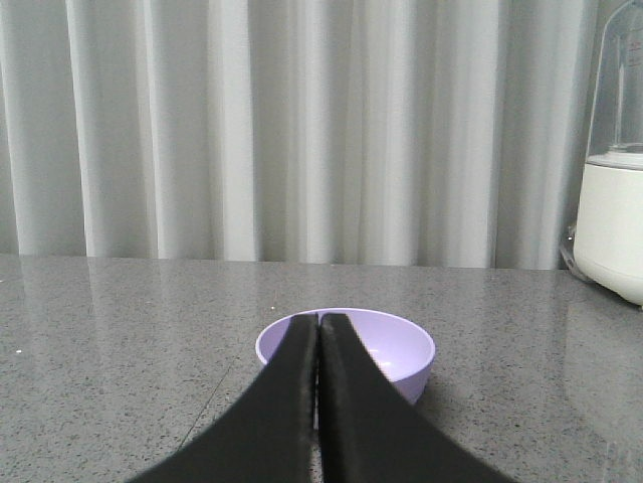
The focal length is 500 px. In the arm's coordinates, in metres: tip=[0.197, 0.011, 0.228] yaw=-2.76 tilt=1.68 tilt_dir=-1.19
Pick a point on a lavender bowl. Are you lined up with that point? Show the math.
Lavender bowl: at (400, 346)
Spot straight below the gripper: below the picture
Offset right in the picture ≈ 0.068 m
Offset up in the picture ≈ 0.257 m
Picture right, in the arm's axes = (cos(yaw), sin(yaw)) = (cos(-2.76), sin(-2.76)) = (-0.928, -0.372)
Picture up, in the arm's axes = (-sin(yaw), cos(yaw)) = (0.372, -0.928)
Move = offset right · picture right + offset up · picture up = 0.068 · (-0.928, -0.372) + 0.257 · (0.372, -0.928) = (0.033, -0.264) m
New position = tip + move = (0.197, 0.011) + (0.033, -0.264) = (0.230, -0.253) m
Distance to move = √(0.033² + (-0.264)²) = 0.266 m
Lined up (within 0.02 m)? 0.266 ≥ 0.02, so no
